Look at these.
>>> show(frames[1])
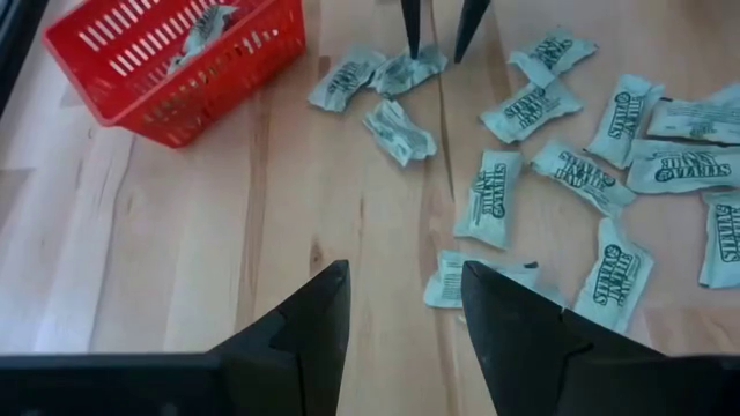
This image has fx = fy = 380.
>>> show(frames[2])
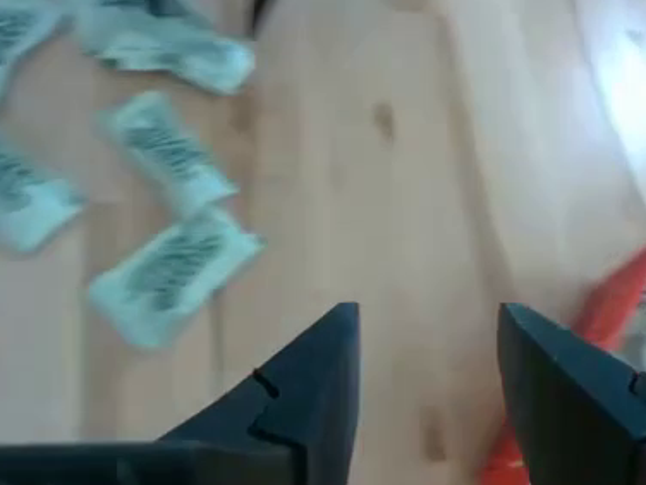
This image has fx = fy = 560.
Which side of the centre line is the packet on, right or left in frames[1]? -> Right.
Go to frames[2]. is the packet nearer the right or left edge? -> Left.
